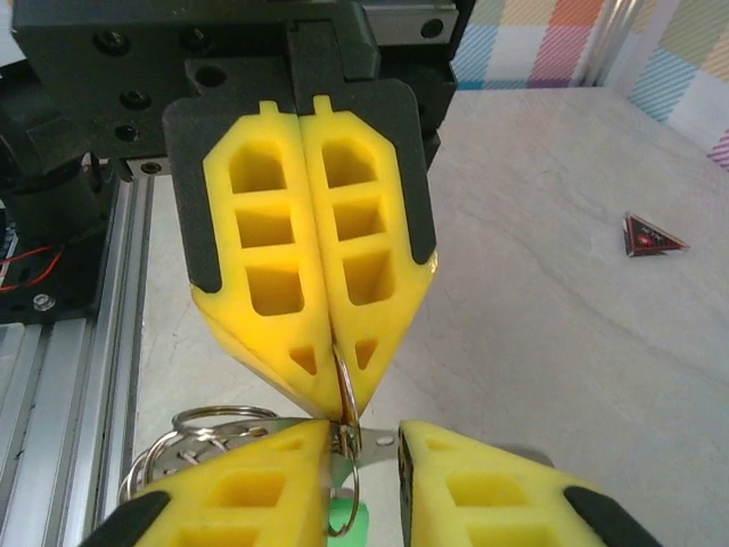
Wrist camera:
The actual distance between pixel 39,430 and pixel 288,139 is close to 0.294 m.
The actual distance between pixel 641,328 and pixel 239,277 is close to 0.398 m.
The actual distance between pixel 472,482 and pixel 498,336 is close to 0.305 m.
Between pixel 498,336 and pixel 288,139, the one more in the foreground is pixel 288,139.
